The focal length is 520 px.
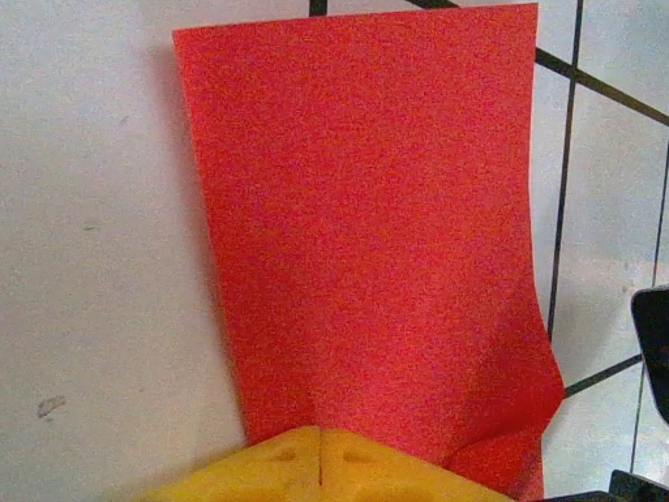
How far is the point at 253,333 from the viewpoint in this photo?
0.271 feet

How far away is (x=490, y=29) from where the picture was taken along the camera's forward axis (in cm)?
11.6

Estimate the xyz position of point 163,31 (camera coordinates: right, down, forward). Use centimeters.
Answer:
(-2.3, -2.9, 6.8)

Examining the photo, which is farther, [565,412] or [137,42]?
[565,412]

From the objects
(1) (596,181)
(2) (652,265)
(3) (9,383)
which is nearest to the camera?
(3) (9,383)

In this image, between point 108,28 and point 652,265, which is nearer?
point 108,28

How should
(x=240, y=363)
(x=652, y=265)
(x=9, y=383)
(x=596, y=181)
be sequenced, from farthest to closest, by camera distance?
(x=652, y=265)
(x=596, y=181)
(x=240, y=363)
(x=9, y=383)

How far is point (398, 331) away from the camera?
107mm

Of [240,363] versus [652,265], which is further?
[652,265]

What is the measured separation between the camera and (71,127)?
0.06 metres

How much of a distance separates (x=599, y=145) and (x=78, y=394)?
17.0 centimetres

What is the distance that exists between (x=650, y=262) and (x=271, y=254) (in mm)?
201

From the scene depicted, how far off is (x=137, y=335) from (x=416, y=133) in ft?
0.21

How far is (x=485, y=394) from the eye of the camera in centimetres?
13.5

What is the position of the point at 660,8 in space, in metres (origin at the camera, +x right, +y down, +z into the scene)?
(0.122, -0.091, 0.200)

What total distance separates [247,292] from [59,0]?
0.05 m

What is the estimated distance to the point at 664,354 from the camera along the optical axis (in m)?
0.15

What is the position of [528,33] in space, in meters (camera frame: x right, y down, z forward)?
(0.046, -0.052, 0.126)

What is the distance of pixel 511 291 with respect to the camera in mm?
139

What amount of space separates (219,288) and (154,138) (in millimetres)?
24

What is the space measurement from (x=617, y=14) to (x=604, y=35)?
0.039 ft

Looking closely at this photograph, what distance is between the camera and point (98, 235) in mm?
65

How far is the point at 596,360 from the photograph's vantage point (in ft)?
0.63
